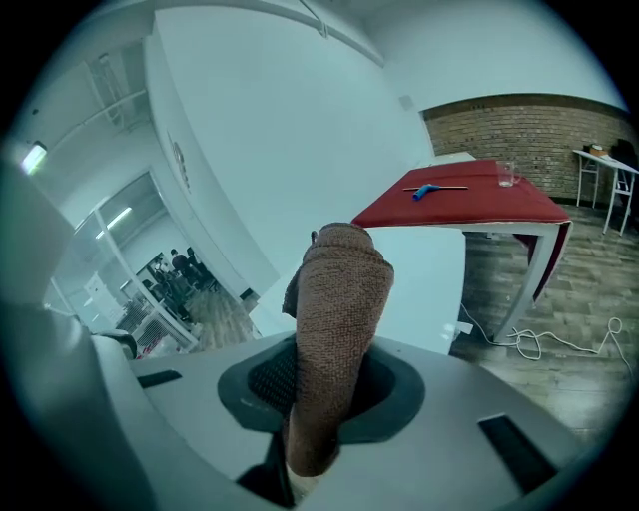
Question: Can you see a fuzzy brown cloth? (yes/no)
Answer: yes

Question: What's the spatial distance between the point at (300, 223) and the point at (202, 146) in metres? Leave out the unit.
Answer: 0.369

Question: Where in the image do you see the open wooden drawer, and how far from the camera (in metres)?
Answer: not visible

